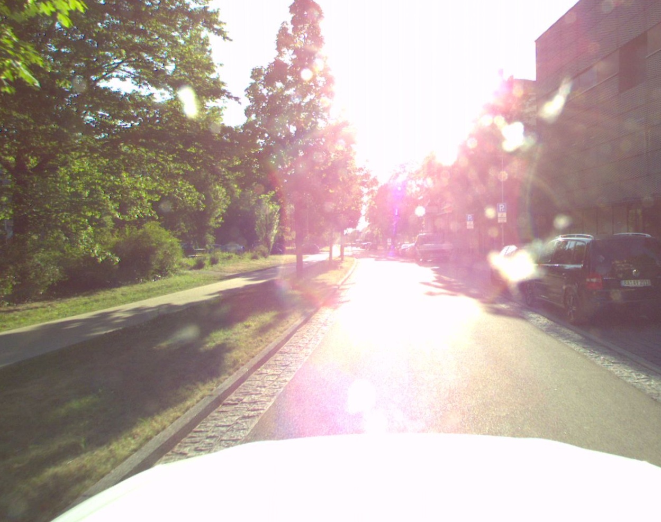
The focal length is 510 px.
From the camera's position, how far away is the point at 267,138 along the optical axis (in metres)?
16.8

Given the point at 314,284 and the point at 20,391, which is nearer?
the point at 20,391

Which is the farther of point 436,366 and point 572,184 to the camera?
point 572,184

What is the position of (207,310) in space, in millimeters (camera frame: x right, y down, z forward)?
(-2878, 1160, 12911)

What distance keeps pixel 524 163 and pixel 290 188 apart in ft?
102

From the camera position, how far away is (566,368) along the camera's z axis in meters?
6.42

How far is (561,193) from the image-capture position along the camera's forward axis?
3072 cm

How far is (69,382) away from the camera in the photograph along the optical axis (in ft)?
22.0

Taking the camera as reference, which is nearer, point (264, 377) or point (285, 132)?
point (264, 377)

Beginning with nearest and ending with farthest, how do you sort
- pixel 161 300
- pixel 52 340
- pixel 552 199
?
1. pixel 52 340
2. pixel 161 300
3. pixel 552 199

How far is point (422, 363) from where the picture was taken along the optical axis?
23.0 feet

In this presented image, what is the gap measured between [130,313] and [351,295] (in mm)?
6110

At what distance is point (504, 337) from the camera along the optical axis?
28.1 ft

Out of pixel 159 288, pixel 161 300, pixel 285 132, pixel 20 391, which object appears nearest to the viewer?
pixel 20 391

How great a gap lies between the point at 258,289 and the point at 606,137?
20.0 m

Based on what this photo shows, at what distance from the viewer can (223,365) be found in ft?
23.9

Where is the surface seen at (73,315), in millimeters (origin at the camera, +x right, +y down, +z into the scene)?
(-5807, 1207, 12674)

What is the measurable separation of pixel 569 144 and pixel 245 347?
1084 inches

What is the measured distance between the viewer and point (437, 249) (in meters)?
36.3

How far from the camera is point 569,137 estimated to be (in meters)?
29.4

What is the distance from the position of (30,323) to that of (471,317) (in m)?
9.15

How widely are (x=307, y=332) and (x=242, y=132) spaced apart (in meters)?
10.9

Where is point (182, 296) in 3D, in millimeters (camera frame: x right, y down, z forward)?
(-4337, 1036, 16191)
